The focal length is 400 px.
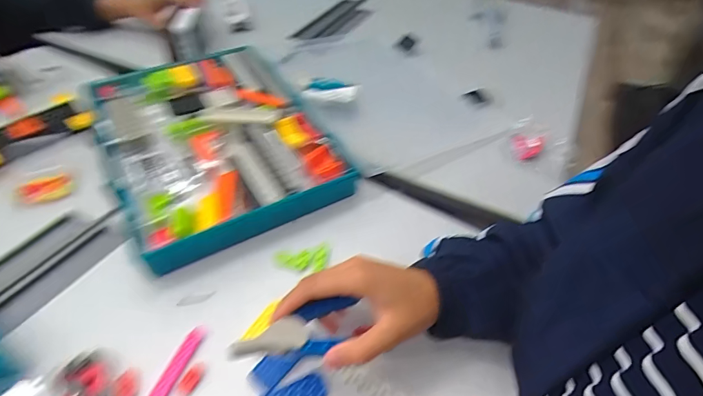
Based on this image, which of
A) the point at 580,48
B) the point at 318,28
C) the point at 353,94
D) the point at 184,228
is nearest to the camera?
the point at 184,228

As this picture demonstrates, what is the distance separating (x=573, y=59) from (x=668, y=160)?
2.601 ft

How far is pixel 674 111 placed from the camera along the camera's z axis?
0.25 m

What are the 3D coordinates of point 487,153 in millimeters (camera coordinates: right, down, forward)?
(190, -62, 559)

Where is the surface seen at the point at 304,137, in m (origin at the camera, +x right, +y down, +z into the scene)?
(-0.061, -0.079, 0.522)

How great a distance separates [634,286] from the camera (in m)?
0.20

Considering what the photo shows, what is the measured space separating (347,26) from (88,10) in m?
0.52

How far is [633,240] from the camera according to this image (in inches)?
7.94

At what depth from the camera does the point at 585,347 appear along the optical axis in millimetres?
214

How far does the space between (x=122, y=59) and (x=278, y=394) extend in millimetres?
710

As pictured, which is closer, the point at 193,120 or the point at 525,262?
the point at 525,262

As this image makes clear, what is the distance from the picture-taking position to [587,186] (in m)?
0.37

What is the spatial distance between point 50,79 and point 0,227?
318 millimetres

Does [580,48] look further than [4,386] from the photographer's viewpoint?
Yes

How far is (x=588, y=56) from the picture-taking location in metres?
0.90

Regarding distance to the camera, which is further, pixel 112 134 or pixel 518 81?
pixel 518 81

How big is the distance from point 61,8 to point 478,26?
0.87 m

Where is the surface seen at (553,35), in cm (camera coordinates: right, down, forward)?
(43.0, -34.6, 85.3)

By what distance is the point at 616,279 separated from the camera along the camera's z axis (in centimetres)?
20.4

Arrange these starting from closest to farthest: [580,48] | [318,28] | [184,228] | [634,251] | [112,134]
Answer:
[634,251], [184,228], [112,134], [318,28], [580,48]

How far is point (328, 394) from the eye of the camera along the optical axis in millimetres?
341

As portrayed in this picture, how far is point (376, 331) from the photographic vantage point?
311 mm

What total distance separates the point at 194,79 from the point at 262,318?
0.39 metres
